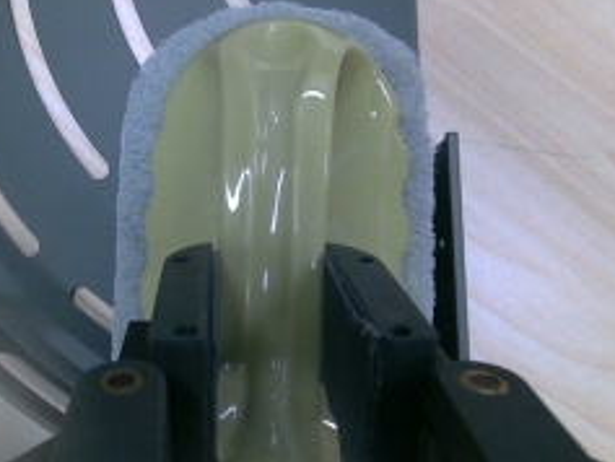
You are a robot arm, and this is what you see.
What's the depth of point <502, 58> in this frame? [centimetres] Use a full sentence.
From the viewpoint of this photo, point <502, 58> is 22.1 centimetres away.
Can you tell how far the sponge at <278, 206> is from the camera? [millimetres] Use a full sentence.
The distance from the camera to the sponge at <278, 206> is 98 millimetres.
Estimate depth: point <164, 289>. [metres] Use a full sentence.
From the viewpoint of this photo, point <164, 289> is 0.085 metres away.
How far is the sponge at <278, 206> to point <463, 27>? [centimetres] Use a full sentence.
The Euclidean distance from the sponge at <278, 206> to point <463, 27> measures 15.4 centimetres.
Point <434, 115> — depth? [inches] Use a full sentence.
The estimated depth of point <434, 115> from the camera is 8.6 inches.
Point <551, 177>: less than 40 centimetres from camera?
Yep
